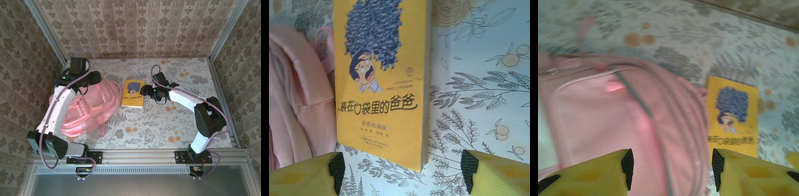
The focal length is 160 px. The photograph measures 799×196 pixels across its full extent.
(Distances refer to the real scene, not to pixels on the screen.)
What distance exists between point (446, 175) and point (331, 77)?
0.21 m

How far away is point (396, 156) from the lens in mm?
180

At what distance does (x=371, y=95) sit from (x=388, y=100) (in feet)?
0.08

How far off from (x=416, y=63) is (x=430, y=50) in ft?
0.08

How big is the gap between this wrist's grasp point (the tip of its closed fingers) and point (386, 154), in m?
0.10

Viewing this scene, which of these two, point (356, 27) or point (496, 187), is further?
point (356, 27)

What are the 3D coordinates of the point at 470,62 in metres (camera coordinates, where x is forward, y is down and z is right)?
(0.148, -0.033, 0.065)

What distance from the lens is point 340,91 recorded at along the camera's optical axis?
22.5 centimetres

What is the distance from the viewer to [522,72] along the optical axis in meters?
0.13

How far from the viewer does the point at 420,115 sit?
0.16 metres

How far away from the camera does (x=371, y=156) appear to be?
22.4cm

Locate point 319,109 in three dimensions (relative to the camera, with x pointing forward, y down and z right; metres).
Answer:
(0.223, 0.016, -0.114)

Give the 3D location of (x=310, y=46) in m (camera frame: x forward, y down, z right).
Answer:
(0.240, -0.078, -0.138)

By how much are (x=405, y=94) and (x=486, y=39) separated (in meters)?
0.09

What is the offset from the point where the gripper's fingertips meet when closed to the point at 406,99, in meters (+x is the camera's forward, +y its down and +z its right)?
(0.073, -0.034, 0.005)

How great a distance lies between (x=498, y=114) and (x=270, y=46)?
29.2 centimetres

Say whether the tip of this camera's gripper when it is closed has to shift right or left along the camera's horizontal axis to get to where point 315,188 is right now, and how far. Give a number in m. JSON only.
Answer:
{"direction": "left", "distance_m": 0.036}

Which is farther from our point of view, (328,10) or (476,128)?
(328,10)

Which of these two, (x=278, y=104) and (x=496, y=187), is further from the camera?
(x=278, y=104)

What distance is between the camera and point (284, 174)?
6.7 centimetres

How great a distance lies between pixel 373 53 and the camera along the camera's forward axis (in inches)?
7.38

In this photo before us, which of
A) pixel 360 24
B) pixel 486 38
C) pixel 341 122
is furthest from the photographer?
pixel 341 122

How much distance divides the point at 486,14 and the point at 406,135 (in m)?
0.14

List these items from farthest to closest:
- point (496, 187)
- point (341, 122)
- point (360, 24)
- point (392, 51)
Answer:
point (341, 122)
point (360, 24)
point (392, 51)
point (496, 187)

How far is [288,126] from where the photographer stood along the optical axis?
7.96 inches

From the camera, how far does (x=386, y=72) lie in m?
0.18

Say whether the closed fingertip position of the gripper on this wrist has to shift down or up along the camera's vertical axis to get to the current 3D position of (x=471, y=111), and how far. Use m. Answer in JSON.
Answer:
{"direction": "up", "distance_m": 0.023}
